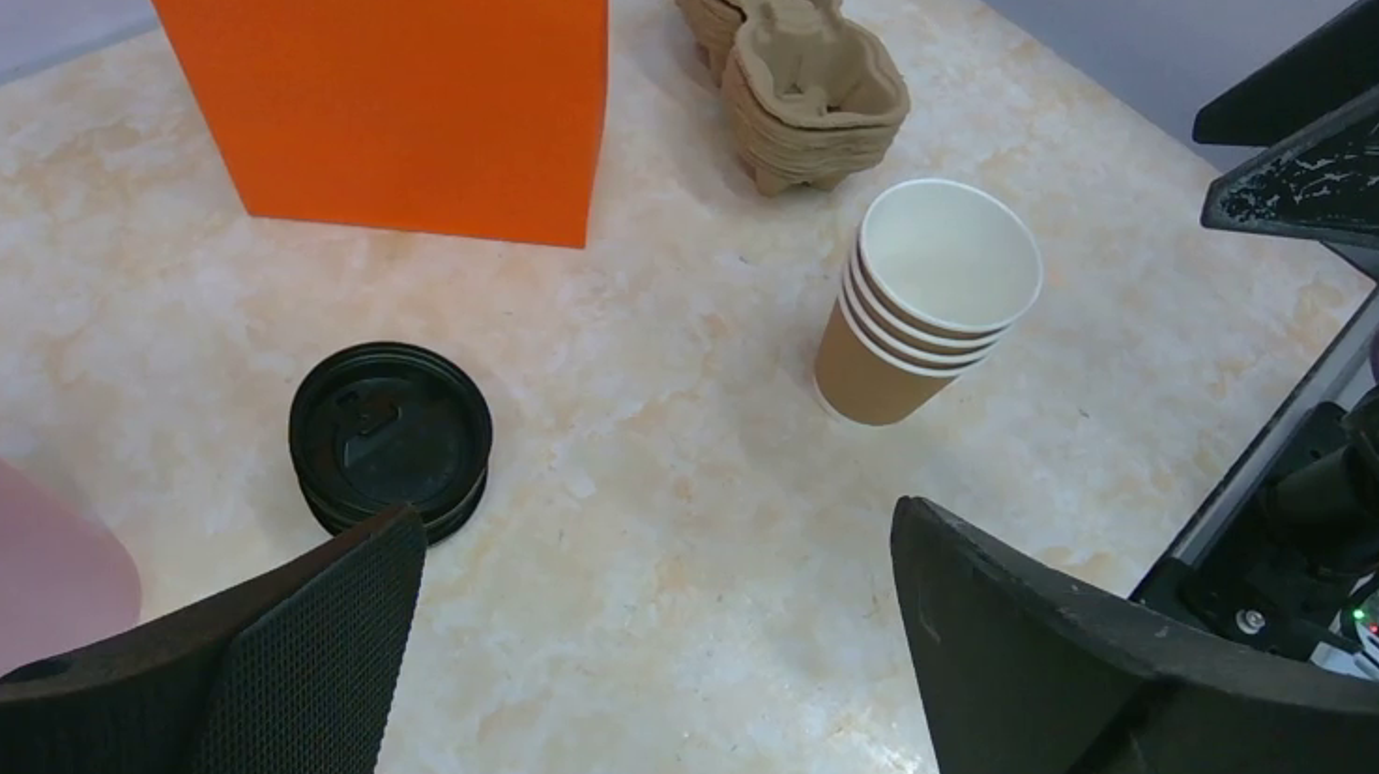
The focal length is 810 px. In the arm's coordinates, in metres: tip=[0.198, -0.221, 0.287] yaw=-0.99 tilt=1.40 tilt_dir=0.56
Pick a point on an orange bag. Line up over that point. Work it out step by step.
Orange bag: at (393, 86)
Going straight down, the gripper lands at: (592, 742)
Gap right in the picture ≈ -0.118 m
Gap up in the picture ≈ 0.292 m
Picture right, in the arm's axes = (cos(yaw), sin(yaw)) = (cos(-0.99), sin(-0.99)) = (0.549, -0.836)
Picture up, in the arm's axes = (-sin(yaw), cos(yaw)) = (0.836, 0.549)
Move = gap right × picture right + gap up × picture up = -0.118 × (0.549, -0.836) + 0.292 × (0.836, 0.549) = (0.179, 0.259) m
Target = tip + move = (0.198, -0.221) + (0.179, 0.259) = (0.377, 0.038) m
Length of the move = √(0.179² + 0.259²) = 0.315 m
Lined up before the move (within 0.02 m)? 0.315 ≥ 0.02, so no
